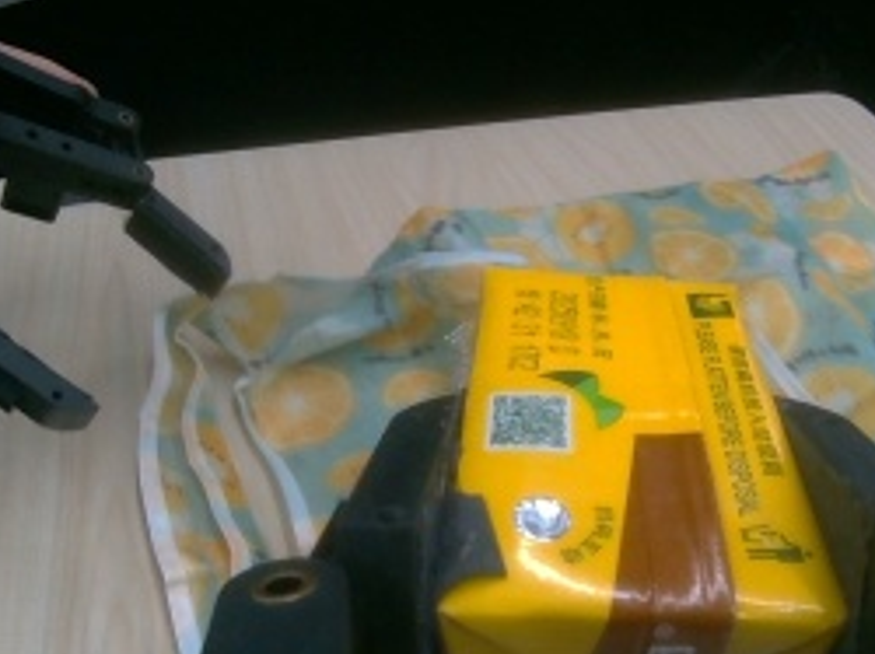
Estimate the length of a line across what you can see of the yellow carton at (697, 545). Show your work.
Physical size ≈ 3.4 cm
Edges: (498, 545), (820, 545)
Size in pixels = 820 − 498 = 322 px
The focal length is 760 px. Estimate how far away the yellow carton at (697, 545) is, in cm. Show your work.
Depth = focal length × physical size ÷ size in pixels = 760 × 3.4 ÷ 322 = 8.0 cm
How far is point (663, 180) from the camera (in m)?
0.483
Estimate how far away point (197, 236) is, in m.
0.276
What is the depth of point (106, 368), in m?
0.339
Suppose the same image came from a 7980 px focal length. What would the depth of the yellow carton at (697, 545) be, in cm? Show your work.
Depth = focal length × physical size ÷ size in pixels = 7980 × 3.4 ÷ 322 = 84.3 cm
